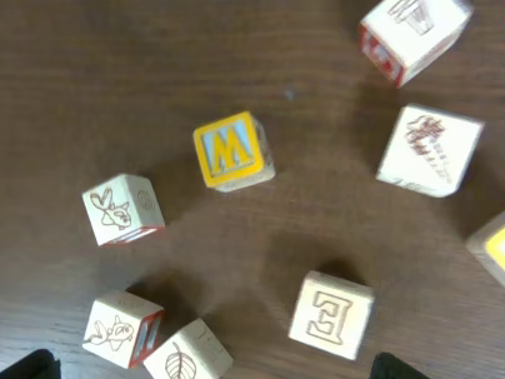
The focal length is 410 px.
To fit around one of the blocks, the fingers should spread 1.2 inches.
